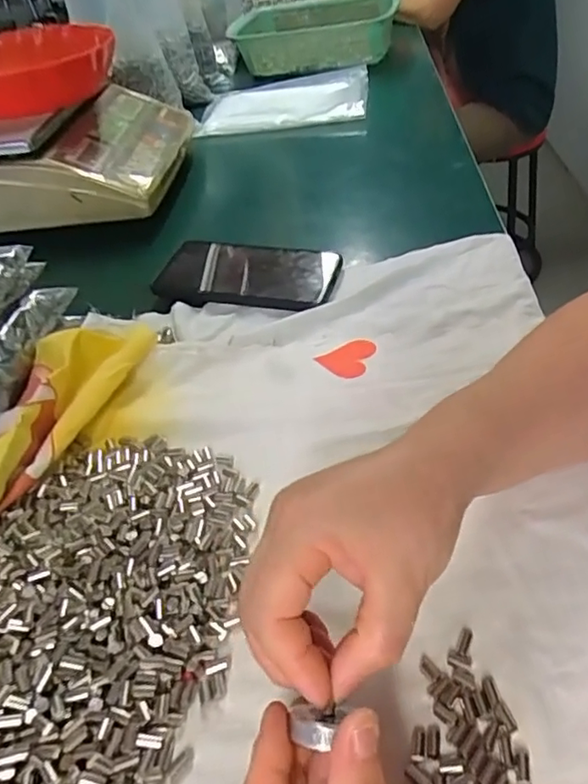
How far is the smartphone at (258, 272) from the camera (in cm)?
52.2
